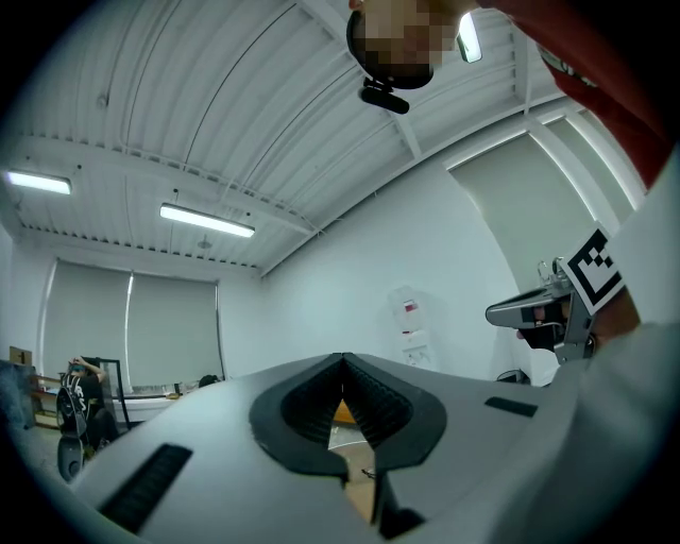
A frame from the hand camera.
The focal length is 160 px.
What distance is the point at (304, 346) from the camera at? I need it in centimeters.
Around 268.6 centimeters.
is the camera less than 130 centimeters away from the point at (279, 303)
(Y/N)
N
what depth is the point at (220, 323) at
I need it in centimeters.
271.4 centimeters.
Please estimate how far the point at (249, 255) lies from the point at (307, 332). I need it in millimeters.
Looks like 2120 millimeters.
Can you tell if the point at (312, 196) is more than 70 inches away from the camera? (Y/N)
Y
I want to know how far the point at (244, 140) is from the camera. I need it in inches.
Estimated at 48.4 inches.
